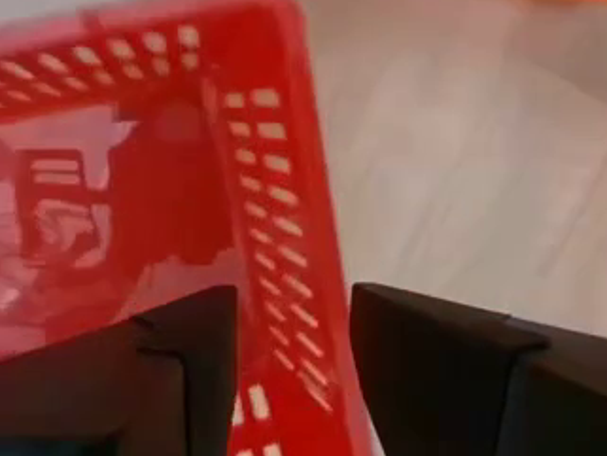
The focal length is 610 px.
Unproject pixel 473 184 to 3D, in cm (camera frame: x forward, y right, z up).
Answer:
(18.8, 5.0, 1.3)

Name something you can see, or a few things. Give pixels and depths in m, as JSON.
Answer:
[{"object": "red basket", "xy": [0, 226], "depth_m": 0.174}]

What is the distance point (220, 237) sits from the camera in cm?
18.5

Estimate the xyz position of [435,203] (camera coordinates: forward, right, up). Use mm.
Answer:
(187, 39, 7)

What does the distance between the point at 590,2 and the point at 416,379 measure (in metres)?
0.146

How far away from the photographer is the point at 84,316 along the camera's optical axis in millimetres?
182

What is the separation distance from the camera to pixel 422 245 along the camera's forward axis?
7.41 inches

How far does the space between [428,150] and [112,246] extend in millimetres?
98

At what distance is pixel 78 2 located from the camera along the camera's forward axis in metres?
0.179

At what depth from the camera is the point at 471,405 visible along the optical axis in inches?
2.83

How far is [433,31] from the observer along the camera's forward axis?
17.5 centimetres

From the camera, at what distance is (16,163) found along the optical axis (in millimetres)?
171

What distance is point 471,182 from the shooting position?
188 mm

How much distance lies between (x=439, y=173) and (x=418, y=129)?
0.048ft

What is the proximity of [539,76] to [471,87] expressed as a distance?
2.1 centimetres
